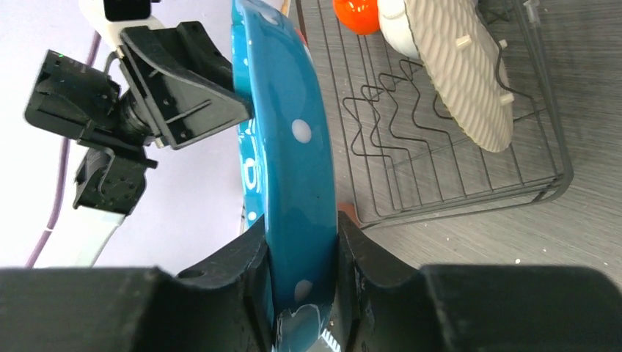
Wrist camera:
Measured point to point, the surface at <384, 166> and the surface at <532, 48> are 23 cm apart.
In this image, the depth of the surface at <37, 171> is roughly 61 cm.
The estimated distance from the surface at <93, 126> to the surface at <420, 43> is 30 cm.
